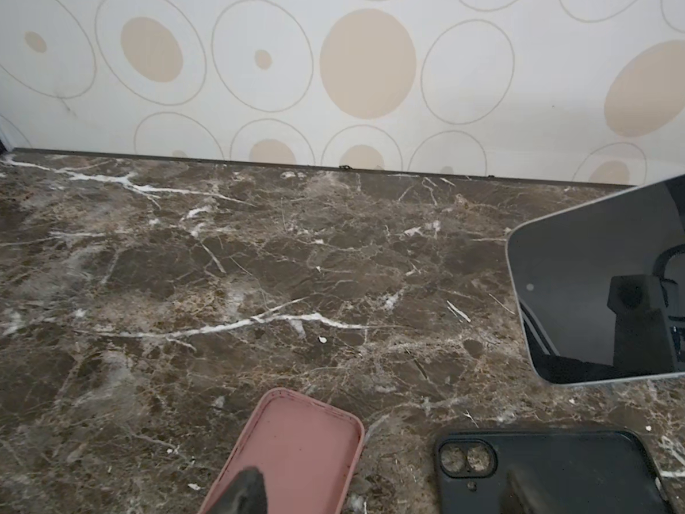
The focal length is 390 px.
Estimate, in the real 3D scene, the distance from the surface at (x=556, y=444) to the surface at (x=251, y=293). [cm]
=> 25.6 centimetres
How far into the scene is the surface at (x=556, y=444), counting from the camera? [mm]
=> 249 millimetres
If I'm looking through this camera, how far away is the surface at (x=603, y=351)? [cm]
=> 15.3 centimetres
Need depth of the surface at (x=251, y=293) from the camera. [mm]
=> 337 millimetres
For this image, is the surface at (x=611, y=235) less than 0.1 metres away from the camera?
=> No
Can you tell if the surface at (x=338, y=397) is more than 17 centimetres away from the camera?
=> Yes
